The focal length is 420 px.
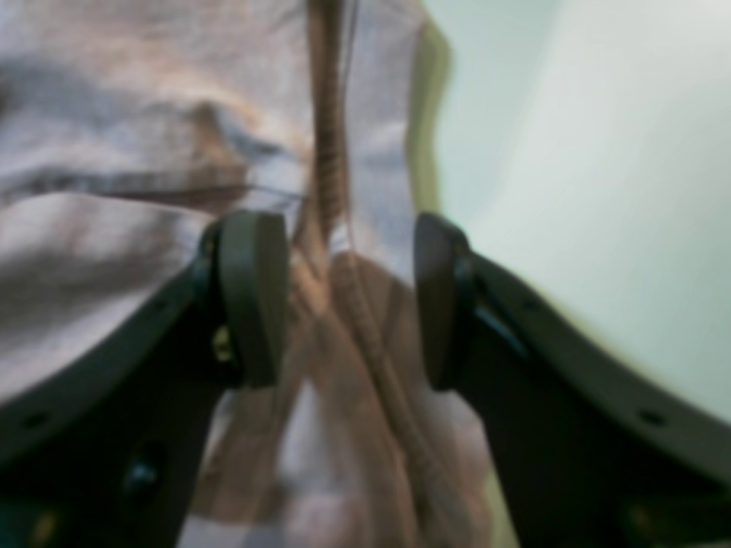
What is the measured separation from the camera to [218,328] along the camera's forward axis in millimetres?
86

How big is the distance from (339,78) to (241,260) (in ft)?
0.29

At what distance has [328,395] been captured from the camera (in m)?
0.13

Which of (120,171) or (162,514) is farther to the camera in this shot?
(120,171)

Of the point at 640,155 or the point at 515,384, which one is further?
the point at 640,155

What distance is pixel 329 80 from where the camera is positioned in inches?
5.54

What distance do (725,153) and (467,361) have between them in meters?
0.14

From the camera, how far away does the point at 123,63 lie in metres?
0.11

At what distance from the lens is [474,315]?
0.08 meters

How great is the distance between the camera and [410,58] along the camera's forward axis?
0.14 metres

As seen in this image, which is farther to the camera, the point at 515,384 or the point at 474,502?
the point at 474,502

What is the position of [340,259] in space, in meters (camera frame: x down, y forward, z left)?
(-0.005, 0.137, 0.008)

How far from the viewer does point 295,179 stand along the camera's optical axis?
13.0 cm

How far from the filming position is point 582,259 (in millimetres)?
151

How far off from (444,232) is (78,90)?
10.6 centimetres

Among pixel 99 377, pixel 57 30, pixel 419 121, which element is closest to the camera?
pixel 99 377

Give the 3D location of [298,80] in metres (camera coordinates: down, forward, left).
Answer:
(-0.062, 0.133, 0.021)

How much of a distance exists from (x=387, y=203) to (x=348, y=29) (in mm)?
59

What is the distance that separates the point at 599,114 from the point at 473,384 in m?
0.12

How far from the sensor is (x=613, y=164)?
0.15 meters

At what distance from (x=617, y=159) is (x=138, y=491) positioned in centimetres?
16.8

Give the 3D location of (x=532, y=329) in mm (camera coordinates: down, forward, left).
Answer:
(9, 72, -28)

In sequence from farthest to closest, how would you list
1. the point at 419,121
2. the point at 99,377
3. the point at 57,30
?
the point at 419,121 > the point at 57,30 > the point at 99,377
